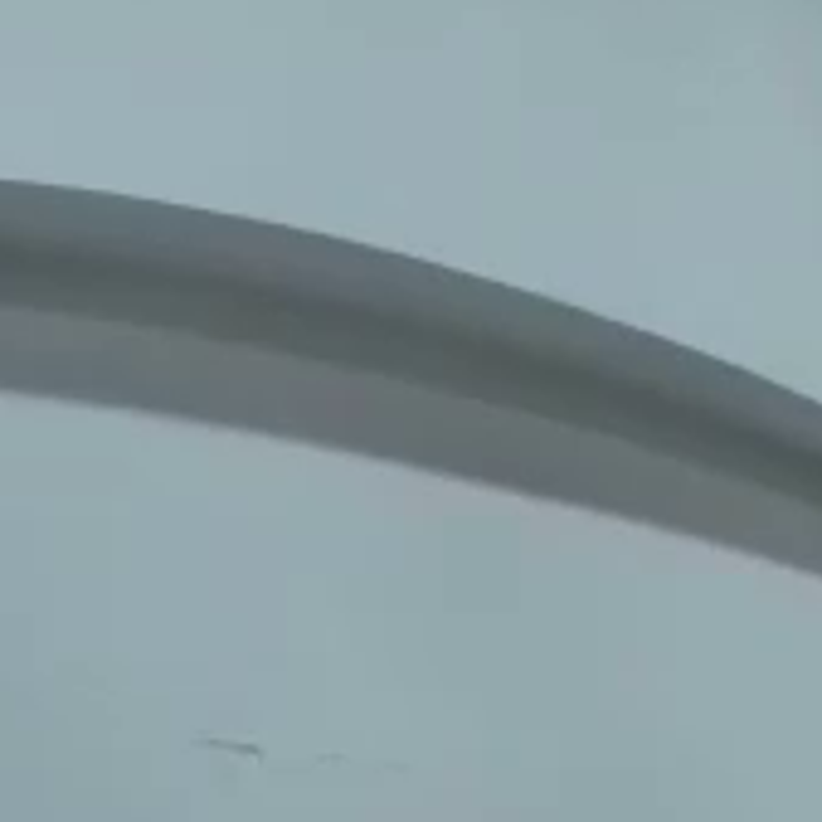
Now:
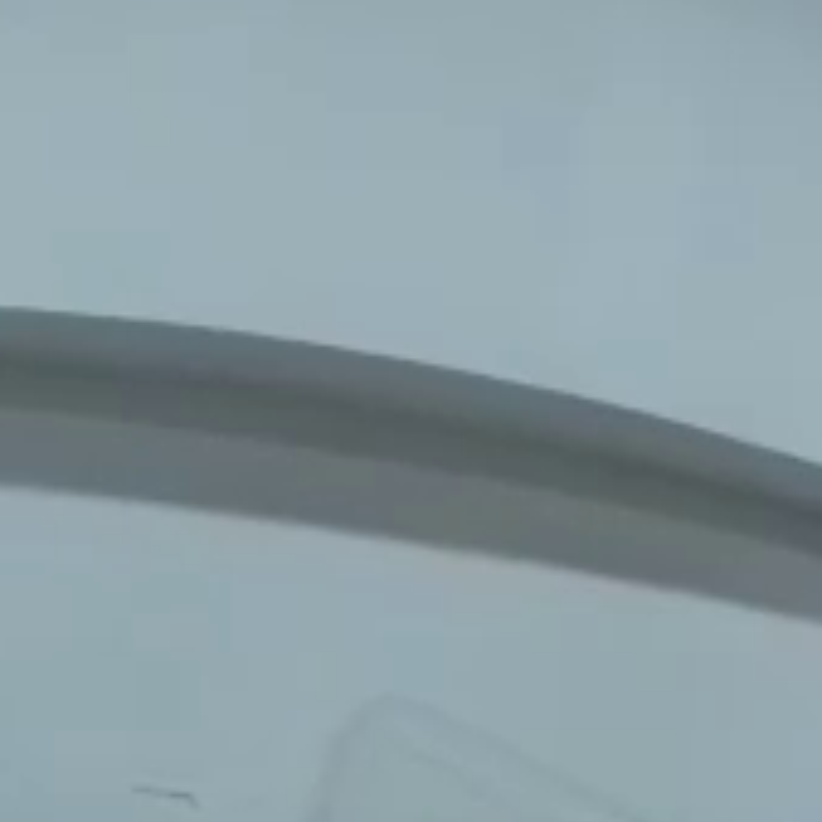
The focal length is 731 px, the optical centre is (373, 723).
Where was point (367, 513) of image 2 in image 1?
[454, 452]
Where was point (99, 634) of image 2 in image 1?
[161, 570]
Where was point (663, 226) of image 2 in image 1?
[768, 187]
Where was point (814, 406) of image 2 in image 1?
out of view
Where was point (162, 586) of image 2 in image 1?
[234, 518]
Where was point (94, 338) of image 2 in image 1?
[179, 235]
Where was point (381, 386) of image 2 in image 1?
[486, 318]
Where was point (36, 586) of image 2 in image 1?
[88, 513]
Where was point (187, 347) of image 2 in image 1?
[285, 255]
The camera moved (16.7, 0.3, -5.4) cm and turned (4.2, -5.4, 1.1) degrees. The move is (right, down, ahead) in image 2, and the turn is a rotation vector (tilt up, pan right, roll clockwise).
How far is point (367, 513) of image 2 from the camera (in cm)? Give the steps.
Match in image 1: (454, 452)
Lens distortion: too large to triangulate
Depth by eye ≈ 84.7 cm
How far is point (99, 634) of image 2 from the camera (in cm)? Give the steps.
Match in image 1: (161, 570)
Lens distortion: too large to triangulate
Depth by eye ≈ 81.9 cm
